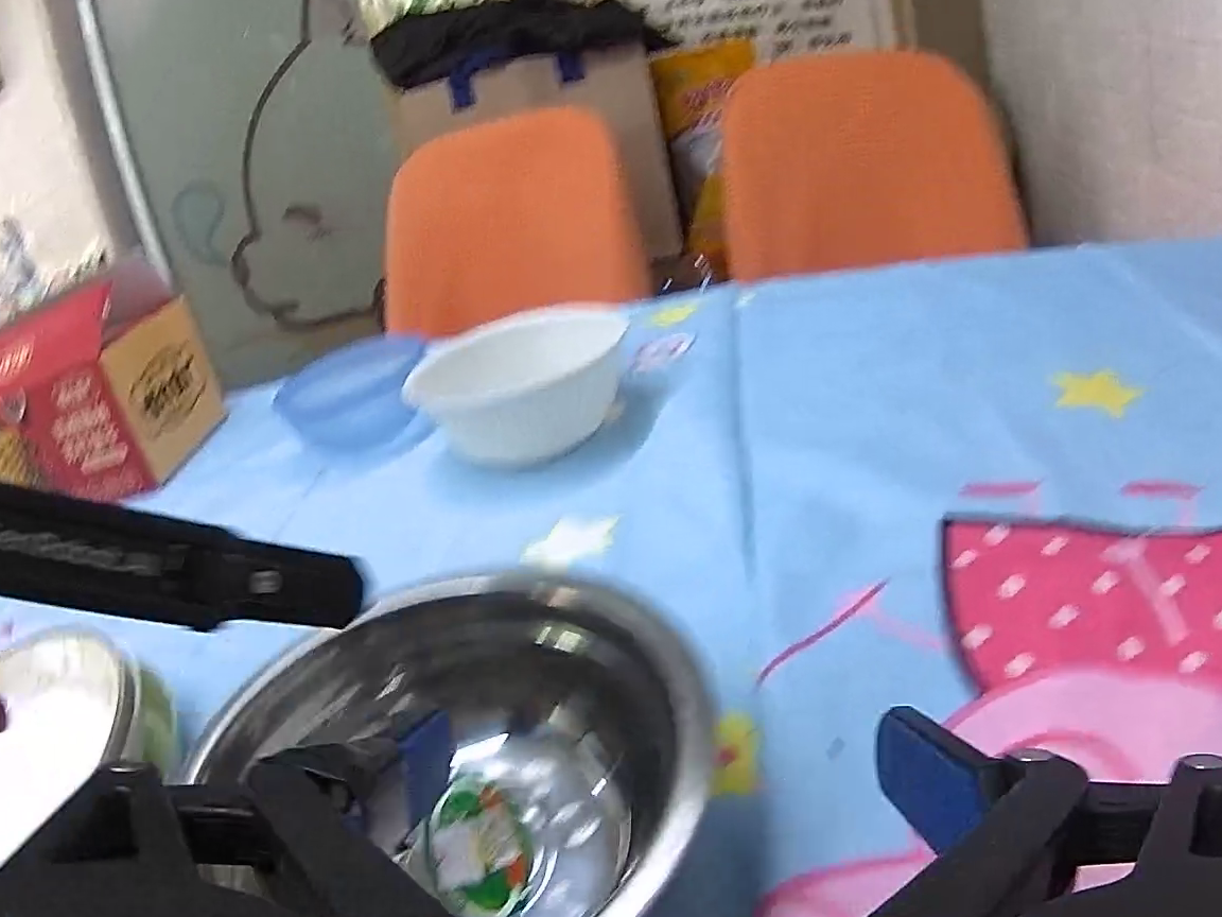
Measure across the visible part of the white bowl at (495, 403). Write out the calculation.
True size ≈ 9.2 cm
Edges: (433, 420), (620, 357)
Size in the image = √((620 − 433)² + (420 − 357)²) = 197 px
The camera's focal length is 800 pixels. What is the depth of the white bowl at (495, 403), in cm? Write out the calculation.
Distance from the camera = focal length × true size ÷ size in the image = 800 × 9.2 ÷ 197 = 37.4 cm
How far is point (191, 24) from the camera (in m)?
1.220
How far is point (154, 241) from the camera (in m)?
1.503
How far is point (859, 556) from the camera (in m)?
0.271
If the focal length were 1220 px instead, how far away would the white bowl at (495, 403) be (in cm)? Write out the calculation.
Distance from the camera = focal length × true size ÷ size in the image = 1220 × 9.2 ÷ 197 = 57.0 cm
